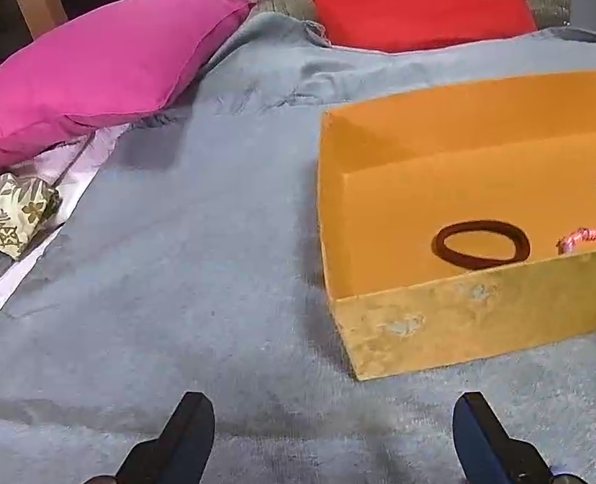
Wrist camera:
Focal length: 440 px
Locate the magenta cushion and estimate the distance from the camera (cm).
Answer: (92, 69), 39.9 centimeters
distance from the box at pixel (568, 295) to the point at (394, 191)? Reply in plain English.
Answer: It comes to 17.3 centimeters.
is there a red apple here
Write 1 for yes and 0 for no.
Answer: 0
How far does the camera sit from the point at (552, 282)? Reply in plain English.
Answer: It's 16.4 centimeters away.
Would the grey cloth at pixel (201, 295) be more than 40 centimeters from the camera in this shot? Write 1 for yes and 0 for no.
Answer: 0
